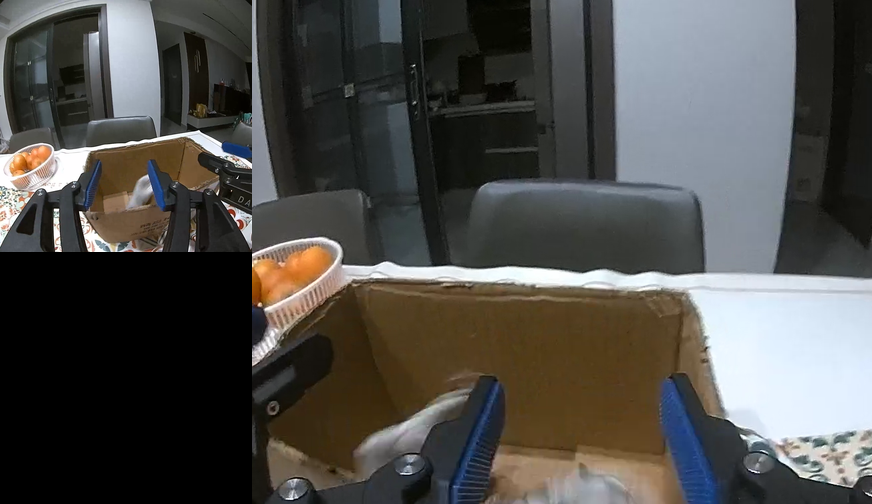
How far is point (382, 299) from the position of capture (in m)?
0.264

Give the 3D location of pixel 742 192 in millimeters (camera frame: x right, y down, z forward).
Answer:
(604, -207, 1283)

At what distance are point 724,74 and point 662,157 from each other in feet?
1.132

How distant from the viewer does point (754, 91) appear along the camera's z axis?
1142mm

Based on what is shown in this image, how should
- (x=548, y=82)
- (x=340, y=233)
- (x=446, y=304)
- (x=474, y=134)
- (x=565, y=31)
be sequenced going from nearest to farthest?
(x=446, y=304) < (x=340, y=233) < (x=565, y=31) < (x=548, y=82) < (x=474, y=134)

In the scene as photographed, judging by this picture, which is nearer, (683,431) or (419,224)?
(683,431)

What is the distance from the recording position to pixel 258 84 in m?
1.409

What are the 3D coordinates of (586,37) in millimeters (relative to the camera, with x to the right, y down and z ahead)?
(75, -726, 1260)

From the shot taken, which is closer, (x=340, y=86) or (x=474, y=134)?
(x=340, y=86)

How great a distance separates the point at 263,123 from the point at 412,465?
81.64 inches

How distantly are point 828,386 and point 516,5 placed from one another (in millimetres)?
3497

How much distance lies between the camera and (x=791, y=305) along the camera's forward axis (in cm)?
47.0

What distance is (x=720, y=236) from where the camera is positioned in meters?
1.362

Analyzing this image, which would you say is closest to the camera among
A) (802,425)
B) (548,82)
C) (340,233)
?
(802,425)

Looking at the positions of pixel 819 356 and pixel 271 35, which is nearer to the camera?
pixel 819 356

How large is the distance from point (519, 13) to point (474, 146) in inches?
47.40

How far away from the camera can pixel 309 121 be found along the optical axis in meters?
1.591

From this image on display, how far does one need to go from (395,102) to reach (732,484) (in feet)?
5.657

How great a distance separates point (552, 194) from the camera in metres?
0.625

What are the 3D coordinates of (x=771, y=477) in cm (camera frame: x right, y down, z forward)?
(4.2, 4.5, 6.6)

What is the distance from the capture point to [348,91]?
148.5 cm

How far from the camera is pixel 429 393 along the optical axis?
0.295 metres

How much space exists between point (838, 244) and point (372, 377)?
285.6 centimetres
